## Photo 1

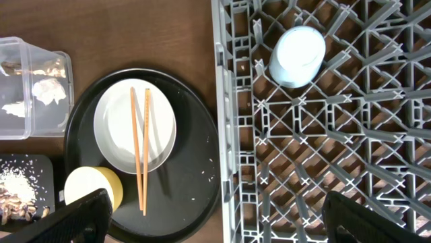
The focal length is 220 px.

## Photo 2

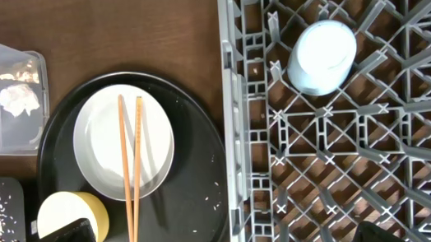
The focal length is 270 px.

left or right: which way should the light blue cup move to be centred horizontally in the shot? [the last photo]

Left

